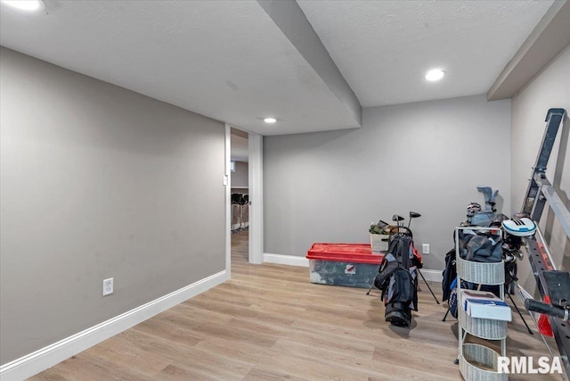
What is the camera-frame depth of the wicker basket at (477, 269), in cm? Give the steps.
Opposite edges: (456, 269), (504, 274)
Physical size parallel to the image plane ≈ 30.9 cm
Apparent size = √((504 - 456)² + (274 - 269)²) = 48 px
Focal length ≈ 280 px
Depth = focal length × physical size / apparent size = 280 × 30.9 / 48 = 180.2 cm
